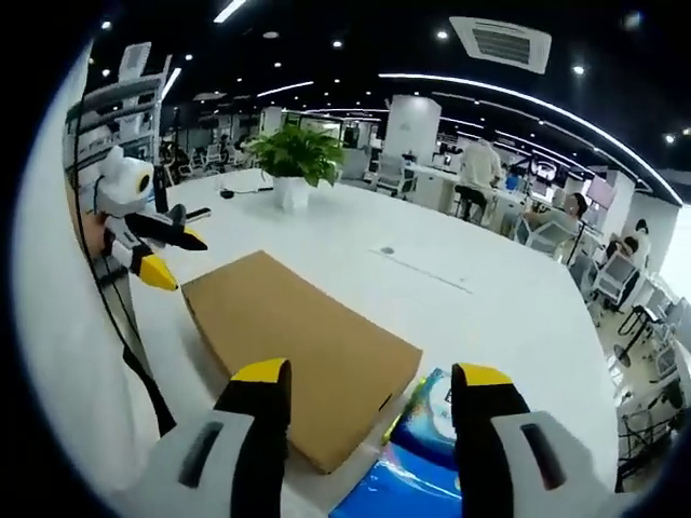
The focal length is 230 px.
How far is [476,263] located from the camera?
0.629 metres

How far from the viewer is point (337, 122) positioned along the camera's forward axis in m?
5.162

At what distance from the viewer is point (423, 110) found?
426.8cm

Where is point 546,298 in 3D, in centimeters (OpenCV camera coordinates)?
(54.3, 10.3, 50.8)

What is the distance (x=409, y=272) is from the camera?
0.536m

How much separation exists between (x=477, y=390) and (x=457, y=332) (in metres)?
0.331

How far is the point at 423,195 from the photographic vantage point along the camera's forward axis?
3.070 m

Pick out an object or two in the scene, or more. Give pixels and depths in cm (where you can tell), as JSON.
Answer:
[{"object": "white sleeve", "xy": [58, 356]}, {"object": "blue packet", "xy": [430, 444], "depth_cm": 16.4}, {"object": "potted plant", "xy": [297, 160], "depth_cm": 69.7}, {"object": "black cable", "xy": [231, 191]}]

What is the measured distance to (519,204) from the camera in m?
2.341

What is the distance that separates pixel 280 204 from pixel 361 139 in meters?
5.178

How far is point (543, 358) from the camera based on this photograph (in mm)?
315

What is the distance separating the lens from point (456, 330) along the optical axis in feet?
1.250

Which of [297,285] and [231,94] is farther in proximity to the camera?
[231,94]

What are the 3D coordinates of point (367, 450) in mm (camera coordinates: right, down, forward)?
(5, 210, 192)

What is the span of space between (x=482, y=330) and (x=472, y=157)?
2.426 meters

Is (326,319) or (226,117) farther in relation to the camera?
(226,117)

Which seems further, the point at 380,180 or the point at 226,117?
the point at 226,117

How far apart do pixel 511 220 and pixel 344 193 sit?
2393mm
